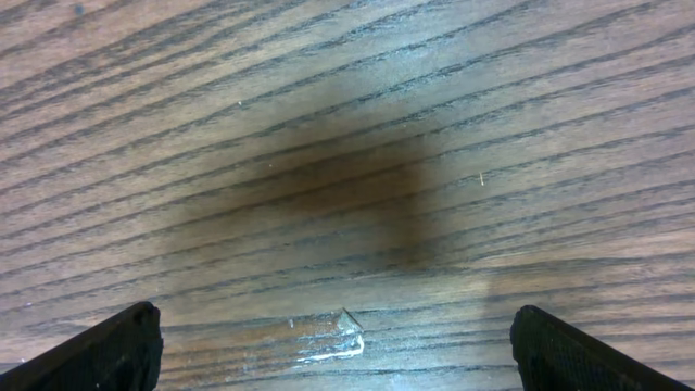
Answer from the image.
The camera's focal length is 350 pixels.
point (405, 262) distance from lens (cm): 11.5
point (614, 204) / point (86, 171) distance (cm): 17.2
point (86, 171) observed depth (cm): 11.9
